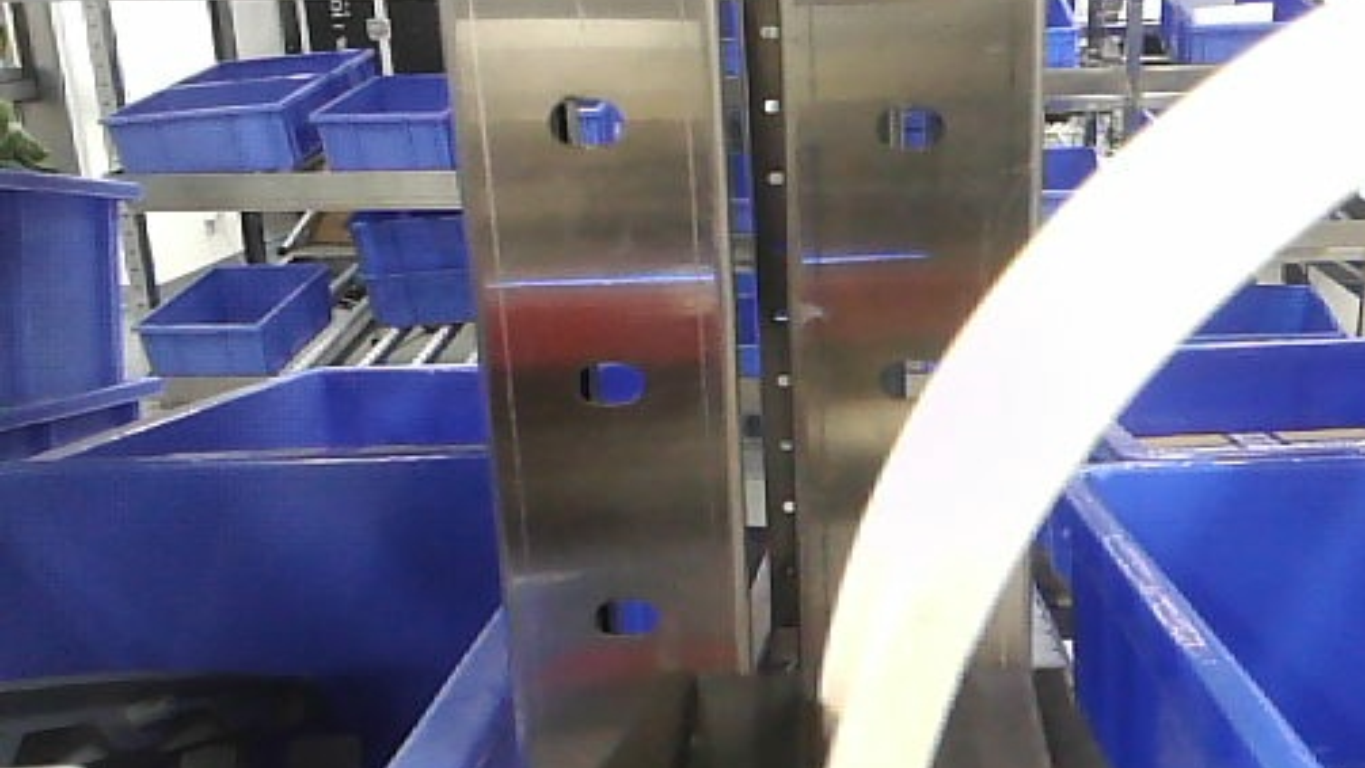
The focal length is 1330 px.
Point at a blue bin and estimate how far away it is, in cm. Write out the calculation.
Location: (63, 327)
Endpoints: (69, 177), (69, 394)
Apparent size = 394 - 177 = 217 px
Physical size: about 14.3 cm
Distance = focal length * physical size / apparent size = 1330 * 14.3 / 217 = 87.6 cm
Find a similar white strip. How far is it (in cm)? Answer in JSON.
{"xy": [1293, 126], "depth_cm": 9.1}
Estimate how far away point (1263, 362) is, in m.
1.170
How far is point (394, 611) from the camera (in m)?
0.645
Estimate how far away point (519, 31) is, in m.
0.223
